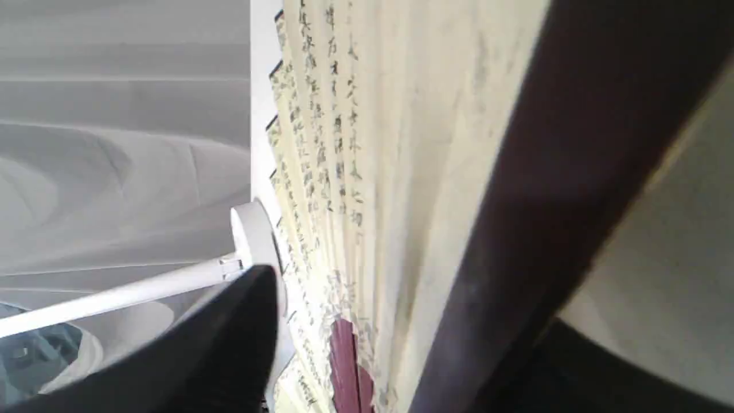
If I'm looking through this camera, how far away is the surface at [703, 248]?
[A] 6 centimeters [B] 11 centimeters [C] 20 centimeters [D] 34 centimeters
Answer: [B] 11 centimeters
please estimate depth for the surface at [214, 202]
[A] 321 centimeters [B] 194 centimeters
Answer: [B] 194 centimeters
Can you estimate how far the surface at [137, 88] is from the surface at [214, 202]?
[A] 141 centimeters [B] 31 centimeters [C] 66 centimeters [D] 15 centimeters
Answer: [C] 66 centimeters
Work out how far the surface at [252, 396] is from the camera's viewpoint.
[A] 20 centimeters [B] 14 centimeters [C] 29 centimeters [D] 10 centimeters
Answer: [D] 10 centimeters
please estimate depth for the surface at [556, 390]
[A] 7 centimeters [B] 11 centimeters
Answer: [A] 7 centimeters
